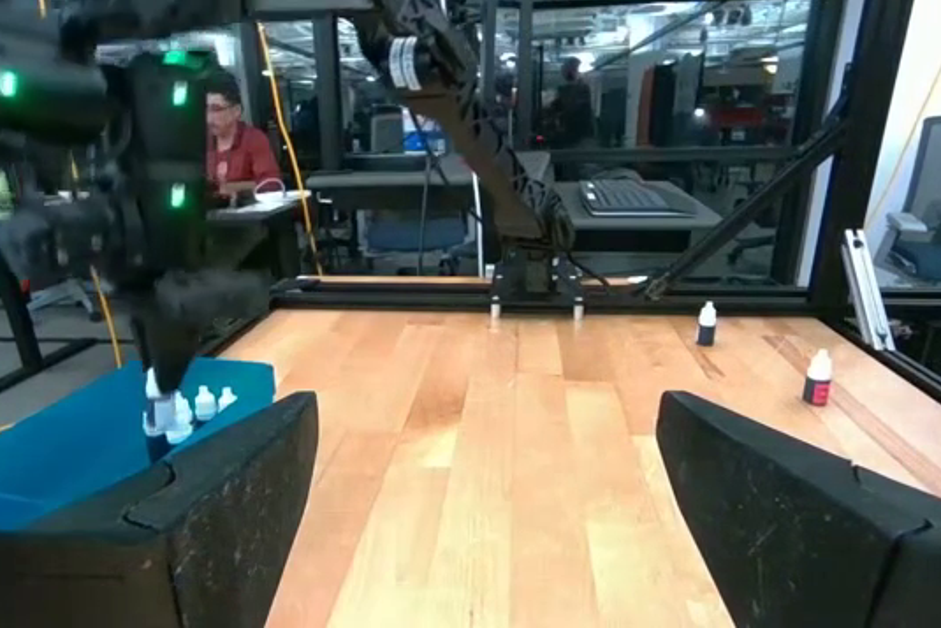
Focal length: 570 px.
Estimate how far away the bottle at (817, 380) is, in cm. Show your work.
True size: about 5.0 cm
Edges: (813, 405), (824, 350)
Apparent size = sqrt((824 - 813)^2 + (405 - 350)^2) = 56 px
Depth = focal length * true size / apparent size = 570 * 5.0 / 56 = 50.9 cm
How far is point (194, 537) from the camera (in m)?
0.064
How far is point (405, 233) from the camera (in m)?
2.606
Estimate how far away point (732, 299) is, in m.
0.742
